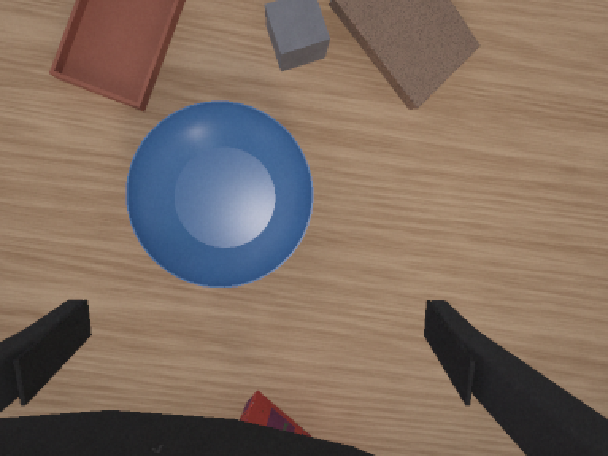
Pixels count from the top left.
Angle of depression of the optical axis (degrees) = 87
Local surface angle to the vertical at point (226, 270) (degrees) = 48
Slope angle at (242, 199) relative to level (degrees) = 0
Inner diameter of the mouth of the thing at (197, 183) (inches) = 5.7
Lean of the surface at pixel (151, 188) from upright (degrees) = 52
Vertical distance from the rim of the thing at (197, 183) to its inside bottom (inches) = 1.2
